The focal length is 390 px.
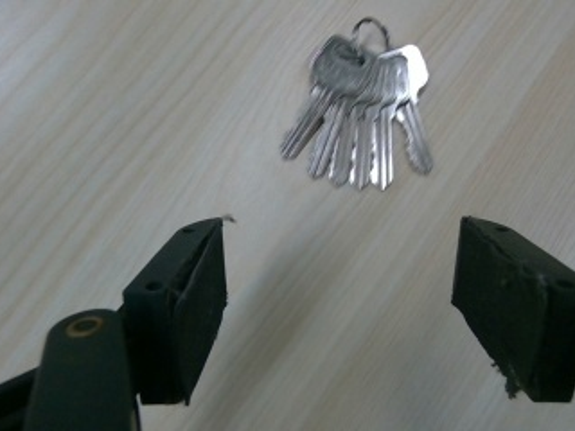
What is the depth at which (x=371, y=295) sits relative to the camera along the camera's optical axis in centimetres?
14.5

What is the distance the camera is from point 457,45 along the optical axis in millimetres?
165

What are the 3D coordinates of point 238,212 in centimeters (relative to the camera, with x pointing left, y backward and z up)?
(1.9, -15.4, 0.1)

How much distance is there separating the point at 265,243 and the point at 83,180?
0.251ft

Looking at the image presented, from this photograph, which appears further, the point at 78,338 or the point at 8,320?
the point at 8,320

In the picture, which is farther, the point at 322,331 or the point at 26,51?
the point at 26,51

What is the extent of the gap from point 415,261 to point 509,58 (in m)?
0.099

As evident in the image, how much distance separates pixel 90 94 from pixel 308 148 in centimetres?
9.3

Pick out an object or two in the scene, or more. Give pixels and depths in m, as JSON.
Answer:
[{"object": "keys", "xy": [362, 108], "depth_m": 0.160}]

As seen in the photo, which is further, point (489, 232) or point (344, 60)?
point (344, 60)

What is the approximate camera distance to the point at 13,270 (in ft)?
0.501

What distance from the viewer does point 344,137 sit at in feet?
0.519

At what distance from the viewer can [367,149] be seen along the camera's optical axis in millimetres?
157

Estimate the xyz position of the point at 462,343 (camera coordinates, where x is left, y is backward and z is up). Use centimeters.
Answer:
(-6.5, -14.0, -4.8)

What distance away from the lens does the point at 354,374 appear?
0.459ft

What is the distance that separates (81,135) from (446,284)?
156 millimetres

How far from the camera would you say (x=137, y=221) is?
6.09 inches

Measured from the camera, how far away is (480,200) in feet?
0.494
